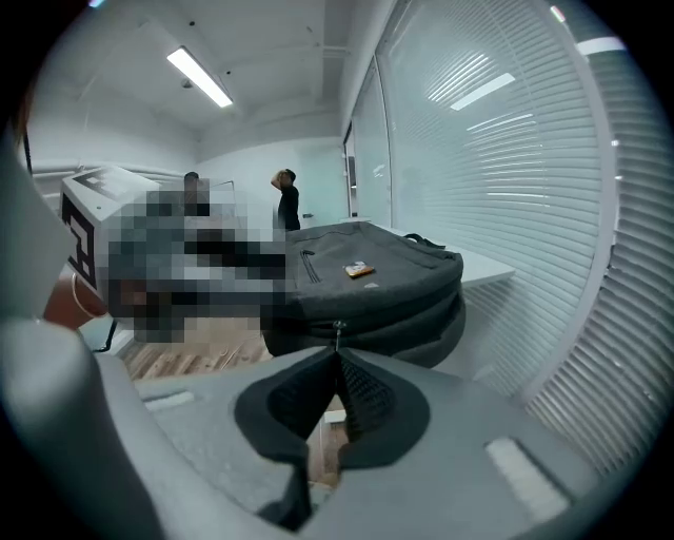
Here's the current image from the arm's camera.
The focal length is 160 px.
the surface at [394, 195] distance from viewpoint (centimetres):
109
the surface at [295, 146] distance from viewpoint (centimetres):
265
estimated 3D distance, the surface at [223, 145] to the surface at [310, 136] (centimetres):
188
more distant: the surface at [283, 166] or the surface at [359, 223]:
surface at [283, 166]
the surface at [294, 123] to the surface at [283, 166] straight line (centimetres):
93
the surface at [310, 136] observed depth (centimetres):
261
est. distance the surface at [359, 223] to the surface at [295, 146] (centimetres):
325
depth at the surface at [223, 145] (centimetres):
243
